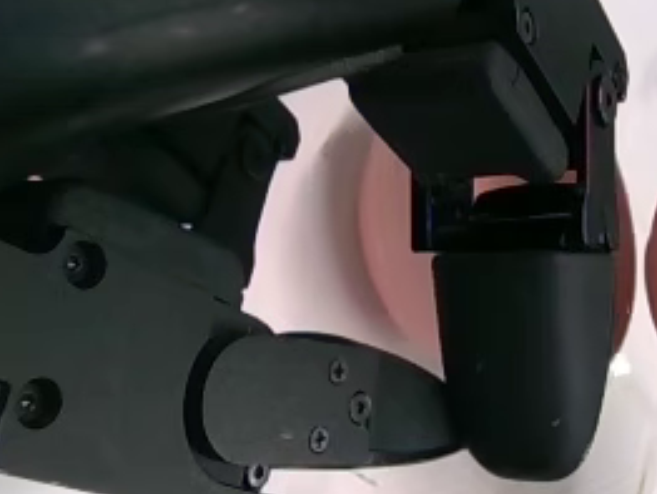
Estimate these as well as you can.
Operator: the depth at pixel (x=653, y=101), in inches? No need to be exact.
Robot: That's 21 inches.
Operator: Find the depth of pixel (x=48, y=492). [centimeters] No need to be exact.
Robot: Looks like 25 centimeters.
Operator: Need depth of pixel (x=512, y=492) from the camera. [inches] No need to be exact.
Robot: Depth: 15 inches.
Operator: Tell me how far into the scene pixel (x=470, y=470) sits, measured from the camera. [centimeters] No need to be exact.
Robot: Looks like 36 centimeters.
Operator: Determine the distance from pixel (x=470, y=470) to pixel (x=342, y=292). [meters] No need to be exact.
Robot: Around 0.09 meters.
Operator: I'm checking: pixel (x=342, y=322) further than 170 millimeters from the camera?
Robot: Yes
